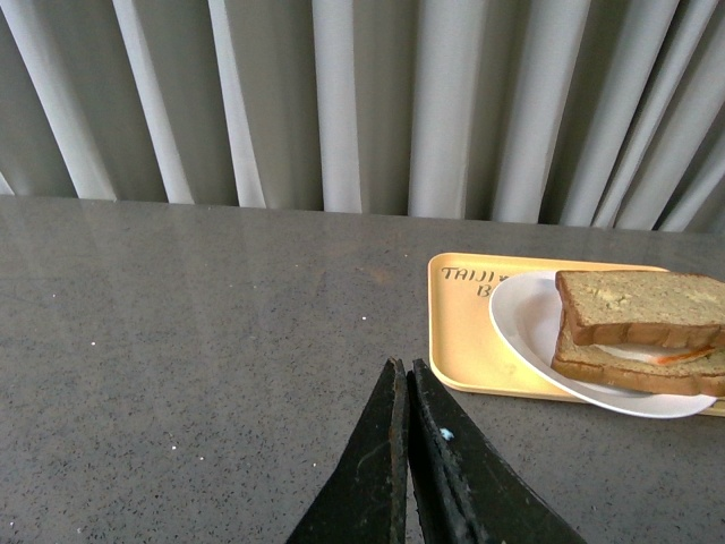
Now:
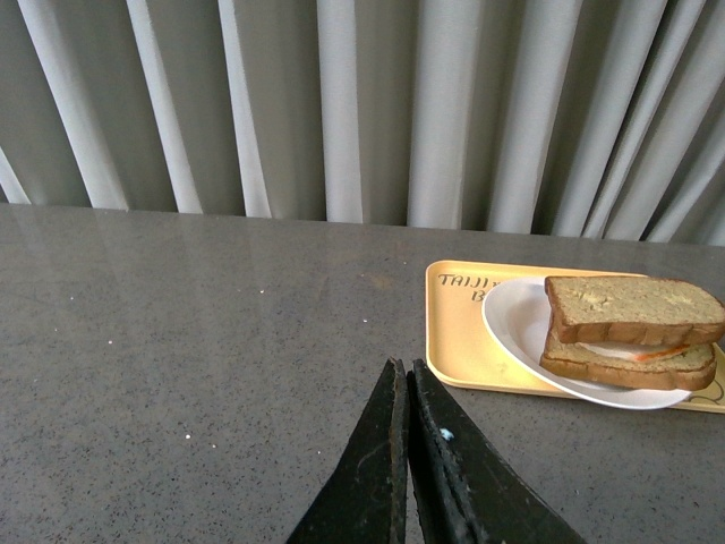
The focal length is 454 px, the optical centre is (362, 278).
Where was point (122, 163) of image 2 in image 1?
[108, 151]
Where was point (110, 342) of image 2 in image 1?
[93, 344]
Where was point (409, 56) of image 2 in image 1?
[410, 34]
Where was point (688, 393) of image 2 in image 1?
[713, 399]
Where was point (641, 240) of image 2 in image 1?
[654, 230]
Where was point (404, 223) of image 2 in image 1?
[405, 212]
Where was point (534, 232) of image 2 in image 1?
[541, 222]
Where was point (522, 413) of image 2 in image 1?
[533, 419]
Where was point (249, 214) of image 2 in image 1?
[243, 204]
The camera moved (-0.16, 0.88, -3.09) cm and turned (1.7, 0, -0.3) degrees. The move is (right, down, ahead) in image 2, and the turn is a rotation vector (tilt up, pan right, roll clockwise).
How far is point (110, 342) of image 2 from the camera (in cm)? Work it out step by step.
In image 1: (93, 344)
Lens distortion: small
With the camera's turn undone = (93, 344) rotated by (-1.7, 0, 0.3) degrees = (91, 356)
Parallax in x = 91 - 110 = -19 px
Pixels from centre = 91 - 362 = -271 px
Depth = (focal length * move right - pixels from centre * move ahead) / parallax = (454 * (-0.16) - (-271) * (-3.09)) / (-19) = (-72.64 - 837.39) / (-19) = -910.03 / (-19) = 47.9 cm
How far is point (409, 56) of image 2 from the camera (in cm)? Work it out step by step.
In image 1: (410, 34)
Lens distortion: small
With the camera's turn undone = (410, 34) rotated by (-1.7, 0, 0.3) degrees = (410, 51)
Parallax in y = 51 - 56 = -5 px, too small to triangulate
Depth: about 60.8 cm
